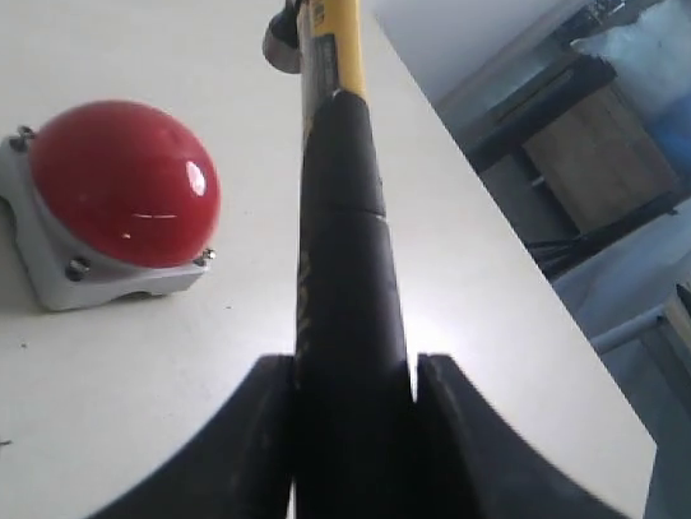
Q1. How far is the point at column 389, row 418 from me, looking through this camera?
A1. 4.1 in.

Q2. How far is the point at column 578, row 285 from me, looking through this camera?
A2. 83.9 in.

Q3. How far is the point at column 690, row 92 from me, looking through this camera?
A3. 129.9 in.

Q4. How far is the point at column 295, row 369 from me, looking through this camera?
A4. 4.4 in.

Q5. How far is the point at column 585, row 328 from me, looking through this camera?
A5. 79.2 in.

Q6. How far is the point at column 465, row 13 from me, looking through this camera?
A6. 44.5 in.

